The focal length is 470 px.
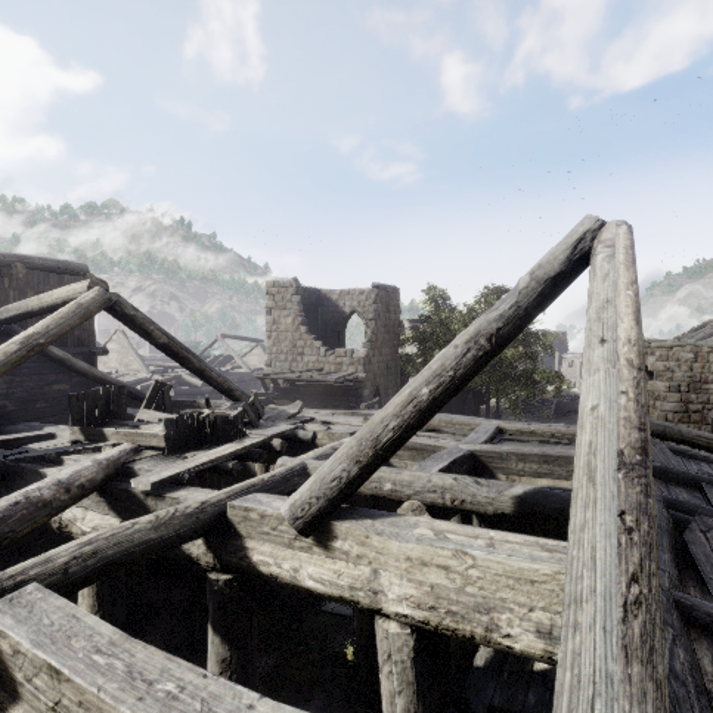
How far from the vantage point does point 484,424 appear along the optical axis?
10195 mm

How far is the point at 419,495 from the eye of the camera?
6252 mm

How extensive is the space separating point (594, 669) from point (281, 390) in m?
23.7

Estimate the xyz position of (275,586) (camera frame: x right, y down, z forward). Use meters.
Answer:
(-2.32, 6.73, 14.27)

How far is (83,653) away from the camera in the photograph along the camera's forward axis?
317 cm

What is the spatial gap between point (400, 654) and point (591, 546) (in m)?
3.02

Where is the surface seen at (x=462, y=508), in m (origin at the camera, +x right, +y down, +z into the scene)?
(1.37, 1.93, 6.01)

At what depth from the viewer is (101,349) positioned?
1745 centimetres

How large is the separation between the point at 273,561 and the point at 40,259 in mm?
14849

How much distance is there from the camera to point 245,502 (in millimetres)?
5762

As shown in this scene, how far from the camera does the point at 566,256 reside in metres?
5.05

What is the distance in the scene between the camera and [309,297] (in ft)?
100

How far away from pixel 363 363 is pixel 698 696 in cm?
2246

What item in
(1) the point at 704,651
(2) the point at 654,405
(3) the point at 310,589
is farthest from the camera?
(2) the point at 654,405

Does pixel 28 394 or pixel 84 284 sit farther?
pixel 28 394

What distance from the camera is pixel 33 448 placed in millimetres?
8517

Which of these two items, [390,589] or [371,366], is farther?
[371,366]

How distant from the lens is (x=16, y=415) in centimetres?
1269

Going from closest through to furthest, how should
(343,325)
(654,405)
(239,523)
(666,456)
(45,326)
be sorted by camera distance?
1. (239,523)
2. (666,456)
3. (45,326)
4. (654,405)
5. (343,325)

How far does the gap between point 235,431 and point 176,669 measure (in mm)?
5314

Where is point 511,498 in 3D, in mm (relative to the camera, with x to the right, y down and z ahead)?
(1897, 1714, 5683)

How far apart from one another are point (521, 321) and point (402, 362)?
2700 cm

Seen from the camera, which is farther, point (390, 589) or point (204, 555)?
point (204, 555)
